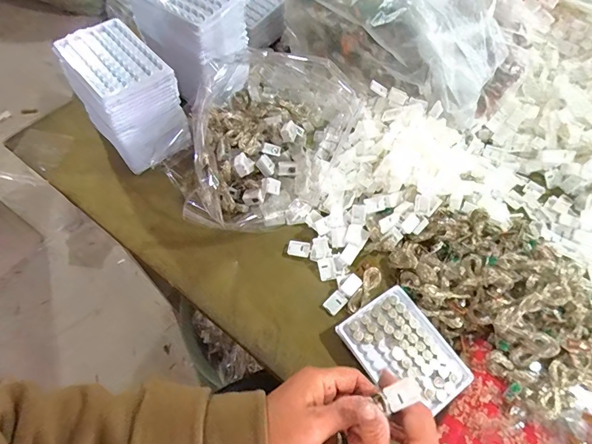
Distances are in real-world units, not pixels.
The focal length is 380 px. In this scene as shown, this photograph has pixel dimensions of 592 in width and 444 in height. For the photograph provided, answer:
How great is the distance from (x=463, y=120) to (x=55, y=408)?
570mm

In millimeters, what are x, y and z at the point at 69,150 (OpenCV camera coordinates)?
(-322, -102, 557)

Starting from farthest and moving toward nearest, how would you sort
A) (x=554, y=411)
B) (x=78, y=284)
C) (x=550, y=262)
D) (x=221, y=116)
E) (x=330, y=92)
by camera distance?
1. (x=78, y=284)
2. (x=330, y=92)
3. (x=221, y=116)
4. (x=550, y=262)
5. (x=554, y=411)

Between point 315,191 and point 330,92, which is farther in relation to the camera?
point 330,92

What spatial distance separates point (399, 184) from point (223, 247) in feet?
0.79

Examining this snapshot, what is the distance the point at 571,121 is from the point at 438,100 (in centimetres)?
20.6

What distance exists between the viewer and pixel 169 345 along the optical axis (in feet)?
3.64

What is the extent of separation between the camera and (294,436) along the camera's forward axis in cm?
29.9

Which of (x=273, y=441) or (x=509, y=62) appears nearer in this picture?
(x=273, y=441)

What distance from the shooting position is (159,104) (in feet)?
1.56

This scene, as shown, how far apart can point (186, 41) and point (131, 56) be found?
6.9 centimetres

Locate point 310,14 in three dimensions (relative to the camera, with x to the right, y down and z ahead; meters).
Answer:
(0.022, -0.300, 0.555)

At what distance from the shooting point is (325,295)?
1.535 ft

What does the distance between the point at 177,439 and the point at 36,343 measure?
101.5 centimetres

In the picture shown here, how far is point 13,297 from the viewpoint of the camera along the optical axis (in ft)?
3.54

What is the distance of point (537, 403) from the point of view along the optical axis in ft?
1.28

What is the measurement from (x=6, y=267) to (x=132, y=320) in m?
0.36

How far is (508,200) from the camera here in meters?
0.54

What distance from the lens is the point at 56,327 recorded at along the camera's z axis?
108.6 centimetres

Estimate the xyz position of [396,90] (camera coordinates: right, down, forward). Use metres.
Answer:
(0.143, -0.187, 0.541)

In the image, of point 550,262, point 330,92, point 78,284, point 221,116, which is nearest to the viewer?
point 550,262

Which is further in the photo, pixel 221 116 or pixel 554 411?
pixel 221 116

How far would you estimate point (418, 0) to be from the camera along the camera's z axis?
0.47 meters
